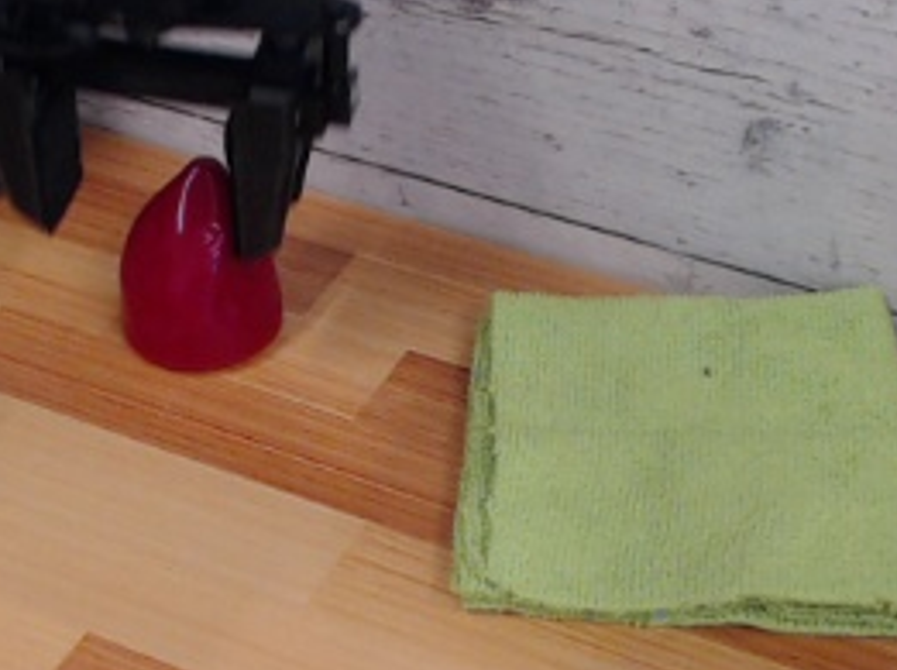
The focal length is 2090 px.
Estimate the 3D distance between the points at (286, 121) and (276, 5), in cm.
2.6
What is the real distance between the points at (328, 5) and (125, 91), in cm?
5.4
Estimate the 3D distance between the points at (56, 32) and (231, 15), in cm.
5.1
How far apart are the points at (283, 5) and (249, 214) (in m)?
0.05
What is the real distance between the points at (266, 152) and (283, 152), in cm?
0.4
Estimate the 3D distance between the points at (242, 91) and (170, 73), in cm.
1.9
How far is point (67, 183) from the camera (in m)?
0.53
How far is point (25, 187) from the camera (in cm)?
50.8
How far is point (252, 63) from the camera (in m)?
0.48
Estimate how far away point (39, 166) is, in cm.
50.4
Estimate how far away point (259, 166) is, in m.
0.49
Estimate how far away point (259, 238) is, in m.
0.50
